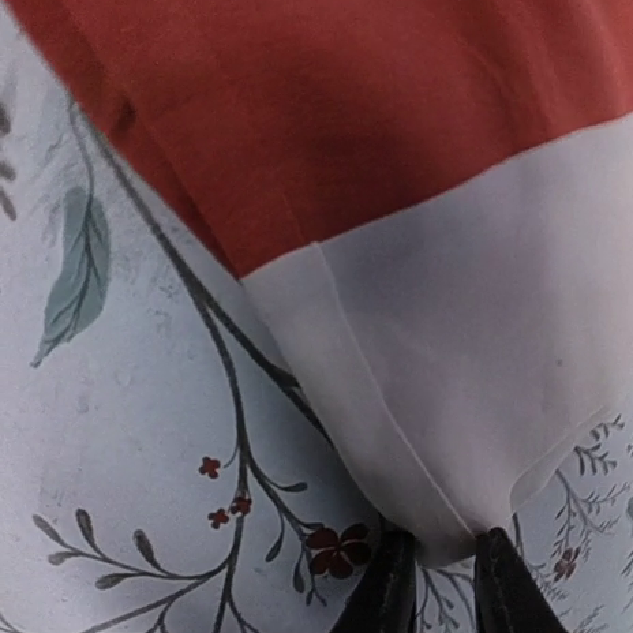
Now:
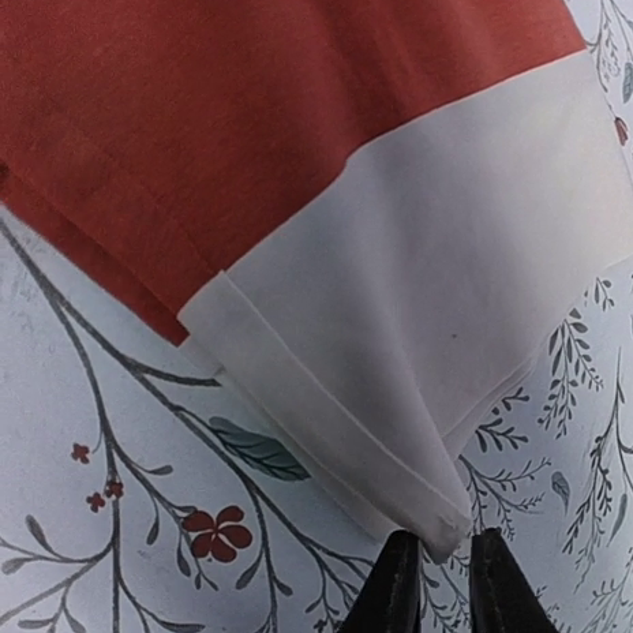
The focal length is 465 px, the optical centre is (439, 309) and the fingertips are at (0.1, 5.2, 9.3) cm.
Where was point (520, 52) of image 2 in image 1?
out of view
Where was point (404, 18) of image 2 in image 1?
[554, 36]
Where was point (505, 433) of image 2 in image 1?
[601, 457]
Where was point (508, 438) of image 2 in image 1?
[602, 462]
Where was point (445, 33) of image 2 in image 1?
[589, 58]
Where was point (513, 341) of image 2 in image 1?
[611, 370]
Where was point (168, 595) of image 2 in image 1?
[276, 611]
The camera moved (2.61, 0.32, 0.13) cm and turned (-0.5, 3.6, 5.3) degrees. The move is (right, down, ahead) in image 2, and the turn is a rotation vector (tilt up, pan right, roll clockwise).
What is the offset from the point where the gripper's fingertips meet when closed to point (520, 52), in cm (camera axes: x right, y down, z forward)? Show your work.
Same point in image 1: out of view, so can't triangulate
Depth ≈ 11.7 cm
Right of the camera ≈ 2.3 cm
Down from the camera ≈ -7.3 cm
From the fingertips = (right, down, depth) - fingertips = (2.3, -7.3, 11.7) - (0.1, 5.2, 9.3) = (2.2, -12.5, 2.4) cm
Would the fingertips close on that exact spot? no
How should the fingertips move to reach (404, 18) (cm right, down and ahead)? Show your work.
Same point in image 1: (554, 36)
Lens distortion: too large to triangulate
Depth ≈ 9.3 cm
Right of the camera ≈ -0.8 cm
Down from the camera ≈ -6.7 cm
From the fingertips = (right, down, depth) - fingertips = (-0.8, -6.7, 9.3) - (0.1, 5.2, 9.3) = (-0.9, -11.9, 0.0) cm
Would the fingertips close on that exact spot? no
